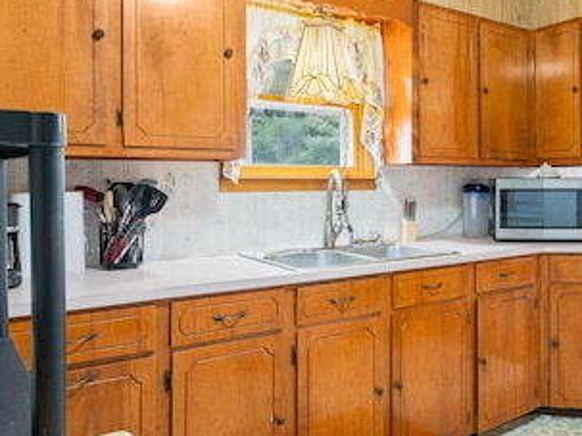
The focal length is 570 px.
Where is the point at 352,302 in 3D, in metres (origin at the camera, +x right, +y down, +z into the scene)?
(0.25, 0.33, 2.24)

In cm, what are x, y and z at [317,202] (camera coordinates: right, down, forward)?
(15, -8, 288)

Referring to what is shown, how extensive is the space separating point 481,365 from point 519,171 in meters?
1.40

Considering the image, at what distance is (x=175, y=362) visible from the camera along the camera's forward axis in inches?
76.9

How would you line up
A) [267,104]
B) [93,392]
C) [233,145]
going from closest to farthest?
[93,392], [233,145], [267,104]

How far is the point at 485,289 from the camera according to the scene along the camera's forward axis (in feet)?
8.50

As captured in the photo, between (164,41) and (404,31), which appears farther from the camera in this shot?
(404,31)

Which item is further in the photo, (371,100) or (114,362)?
(371,100)

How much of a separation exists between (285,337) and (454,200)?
5.46 feet

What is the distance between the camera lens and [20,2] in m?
1.98

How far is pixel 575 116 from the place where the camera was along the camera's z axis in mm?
2901

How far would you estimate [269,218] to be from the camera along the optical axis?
109 inches

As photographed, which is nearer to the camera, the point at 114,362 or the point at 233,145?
the point at 114,362

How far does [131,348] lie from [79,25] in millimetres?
1077

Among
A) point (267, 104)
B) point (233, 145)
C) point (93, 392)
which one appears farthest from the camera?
point (267, 104)

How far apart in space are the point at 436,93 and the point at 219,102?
1.19 metres

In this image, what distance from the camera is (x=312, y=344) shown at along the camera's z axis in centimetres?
217

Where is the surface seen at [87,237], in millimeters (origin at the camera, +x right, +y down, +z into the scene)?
(-748, 64, 2402)

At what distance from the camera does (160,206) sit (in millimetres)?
2275

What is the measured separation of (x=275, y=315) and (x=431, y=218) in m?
1.49

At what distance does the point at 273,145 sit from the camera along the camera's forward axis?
2.82m

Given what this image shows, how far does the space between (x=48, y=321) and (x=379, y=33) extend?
8.88 ft

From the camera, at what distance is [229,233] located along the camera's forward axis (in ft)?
8.79
